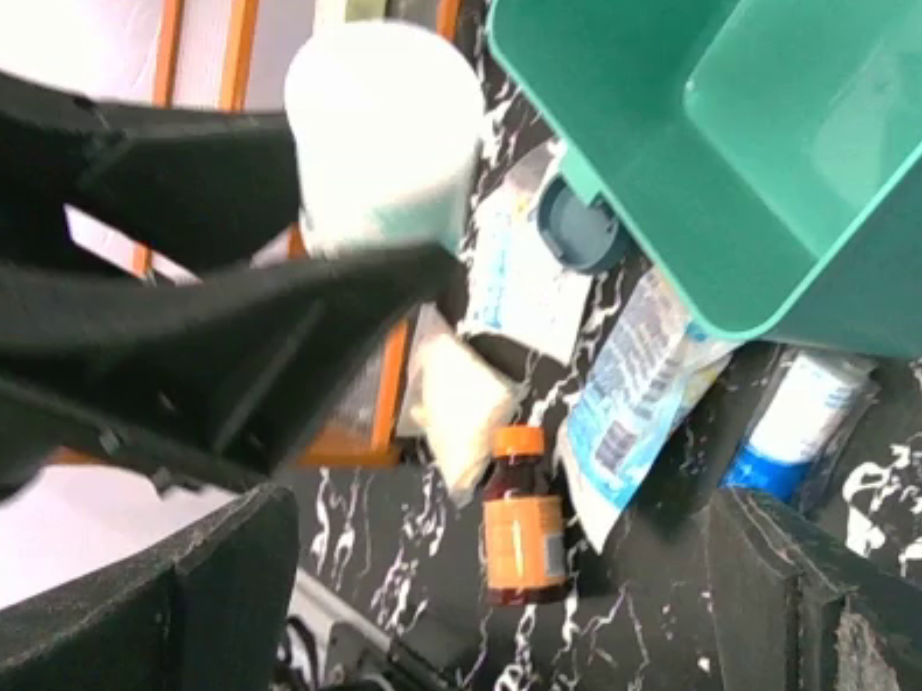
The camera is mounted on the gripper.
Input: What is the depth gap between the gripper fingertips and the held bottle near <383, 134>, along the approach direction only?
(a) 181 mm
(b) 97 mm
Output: b
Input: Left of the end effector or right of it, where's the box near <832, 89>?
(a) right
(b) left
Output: a
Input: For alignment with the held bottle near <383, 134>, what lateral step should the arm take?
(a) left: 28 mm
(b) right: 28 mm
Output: a
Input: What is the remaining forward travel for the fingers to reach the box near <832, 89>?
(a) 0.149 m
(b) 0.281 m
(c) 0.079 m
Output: b
